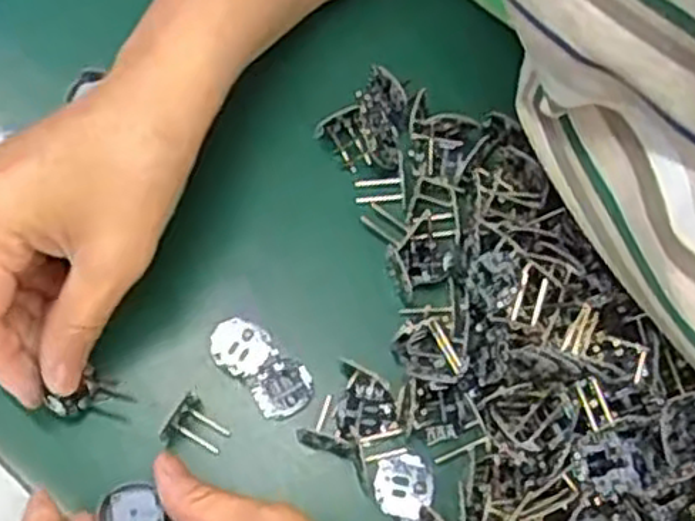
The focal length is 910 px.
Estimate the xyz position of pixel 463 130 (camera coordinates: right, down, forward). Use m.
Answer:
(0.052, -0.058, 0.404)

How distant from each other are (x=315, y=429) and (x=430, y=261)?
0.285 feet

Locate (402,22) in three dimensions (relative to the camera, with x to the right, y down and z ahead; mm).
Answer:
(26, -114, 432)

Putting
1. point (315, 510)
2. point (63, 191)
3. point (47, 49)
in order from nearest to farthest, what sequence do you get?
point (63, 191)
point (315, 510)
point (47, 49)

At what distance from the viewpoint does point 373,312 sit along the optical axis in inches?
15.10

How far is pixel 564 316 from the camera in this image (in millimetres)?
376

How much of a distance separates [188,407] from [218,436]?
0.017 m

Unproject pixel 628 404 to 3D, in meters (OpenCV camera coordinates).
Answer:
(0.112, 0.057, 0.357)

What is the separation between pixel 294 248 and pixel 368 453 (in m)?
0.094

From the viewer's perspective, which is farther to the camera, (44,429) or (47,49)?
(47,49)

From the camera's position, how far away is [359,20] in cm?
43.0

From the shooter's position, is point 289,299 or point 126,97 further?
point 289,299

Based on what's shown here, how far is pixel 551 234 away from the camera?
0.378m

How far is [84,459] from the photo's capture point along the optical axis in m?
0.363

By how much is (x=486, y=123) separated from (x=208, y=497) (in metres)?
0.198

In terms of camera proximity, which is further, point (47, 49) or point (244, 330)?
point (47, 49)

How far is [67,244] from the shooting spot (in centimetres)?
32.9

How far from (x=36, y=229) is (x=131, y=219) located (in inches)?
1.34

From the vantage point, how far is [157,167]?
0.337 metres

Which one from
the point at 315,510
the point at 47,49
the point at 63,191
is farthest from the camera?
the point at 47,49

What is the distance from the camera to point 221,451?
14.29 inches

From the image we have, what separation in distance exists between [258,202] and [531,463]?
0.527 ft

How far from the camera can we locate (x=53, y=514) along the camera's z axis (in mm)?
316
